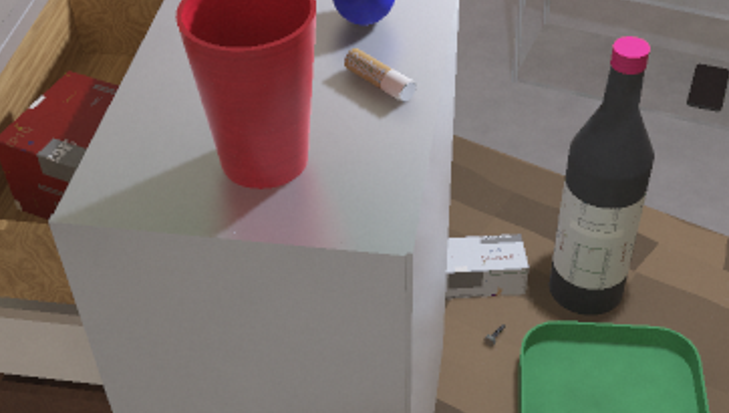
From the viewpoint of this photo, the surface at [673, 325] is 1052 mm away.
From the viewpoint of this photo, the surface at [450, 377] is 1011 mm away.
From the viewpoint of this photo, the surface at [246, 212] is 581 mm away.
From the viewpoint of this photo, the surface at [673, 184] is 2100 mm away.
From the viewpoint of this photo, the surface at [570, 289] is 1048 mm away.
